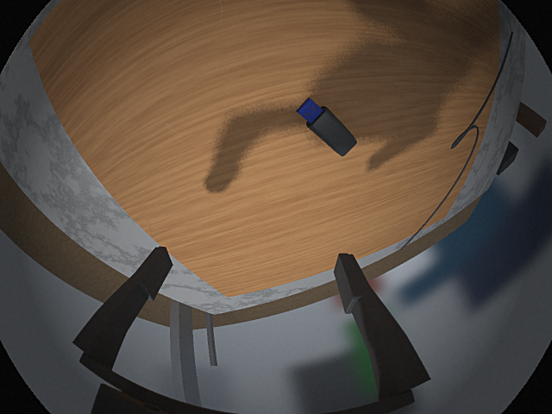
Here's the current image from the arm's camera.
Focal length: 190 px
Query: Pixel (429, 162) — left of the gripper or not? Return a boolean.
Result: False
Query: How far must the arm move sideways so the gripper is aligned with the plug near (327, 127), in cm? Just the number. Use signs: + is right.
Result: +4.9
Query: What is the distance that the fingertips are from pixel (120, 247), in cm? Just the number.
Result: 17.4
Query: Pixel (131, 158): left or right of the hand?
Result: left
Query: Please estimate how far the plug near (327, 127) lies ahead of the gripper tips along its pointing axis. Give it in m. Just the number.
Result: 0.045
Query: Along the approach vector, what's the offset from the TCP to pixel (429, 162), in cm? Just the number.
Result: 9.6
